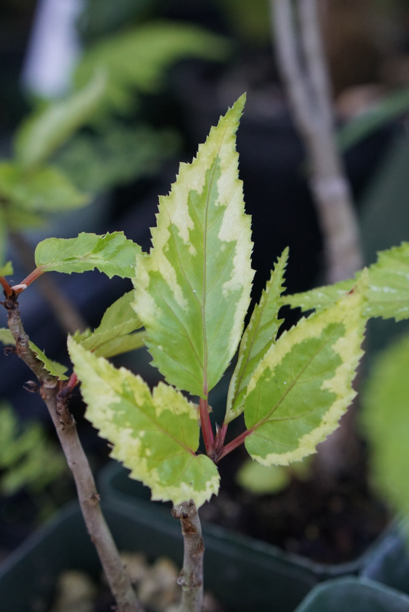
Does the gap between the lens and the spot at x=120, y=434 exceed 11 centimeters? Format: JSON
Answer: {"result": true}
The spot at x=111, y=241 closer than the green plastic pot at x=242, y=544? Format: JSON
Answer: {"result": true}
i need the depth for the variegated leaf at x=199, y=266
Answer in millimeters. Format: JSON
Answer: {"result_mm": 190}
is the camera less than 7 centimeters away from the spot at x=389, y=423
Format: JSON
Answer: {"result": false}
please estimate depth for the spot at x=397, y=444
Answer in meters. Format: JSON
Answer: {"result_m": 0.161}
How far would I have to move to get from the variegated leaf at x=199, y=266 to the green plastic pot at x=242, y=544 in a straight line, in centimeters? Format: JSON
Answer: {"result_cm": 12.9}
